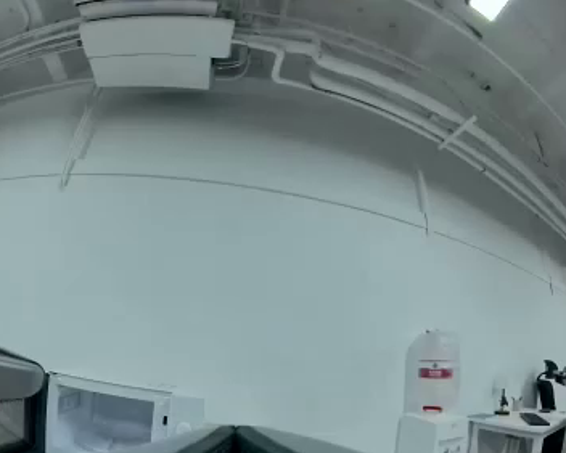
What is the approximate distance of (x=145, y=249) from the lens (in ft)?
3.86

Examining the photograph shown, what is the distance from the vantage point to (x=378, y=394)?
3.761 feet

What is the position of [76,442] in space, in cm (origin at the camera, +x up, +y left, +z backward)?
(-53.2, 53.8, -32.1)

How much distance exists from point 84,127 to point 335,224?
1.85 m

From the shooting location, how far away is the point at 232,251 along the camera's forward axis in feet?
4.30

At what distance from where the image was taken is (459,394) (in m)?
1.04

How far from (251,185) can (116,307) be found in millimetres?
1061

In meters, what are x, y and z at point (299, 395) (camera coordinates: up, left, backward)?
(-0.835, -0.114, -1.031)

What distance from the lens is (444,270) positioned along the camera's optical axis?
1.73 meters

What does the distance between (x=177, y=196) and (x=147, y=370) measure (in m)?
0.99

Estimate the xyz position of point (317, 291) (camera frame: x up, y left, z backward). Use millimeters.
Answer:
(-355, -200, -1336)

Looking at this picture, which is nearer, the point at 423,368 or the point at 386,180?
the point at 423,368

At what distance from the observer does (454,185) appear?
2.27 metres

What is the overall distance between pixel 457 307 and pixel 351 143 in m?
1.49

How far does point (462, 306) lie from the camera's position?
5.378 feet

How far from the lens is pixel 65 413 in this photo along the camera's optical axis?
38.6cm

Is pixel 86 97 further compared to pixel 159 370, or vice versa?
pixel 86 97

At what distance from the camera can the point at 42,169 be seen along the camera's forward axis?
1218 mm

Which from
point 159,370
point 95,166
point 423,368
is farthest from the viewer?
point 95,166

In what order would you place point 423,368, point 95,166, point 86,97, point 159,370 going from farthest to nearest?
point 86,97 > point 95,166 > point 423,368 > point 159,370

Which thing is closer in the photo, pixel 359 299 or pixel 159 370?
pixel 159 370

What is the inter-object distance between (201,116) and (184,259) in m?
1.14

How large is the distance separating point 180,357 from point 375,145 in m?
2.17
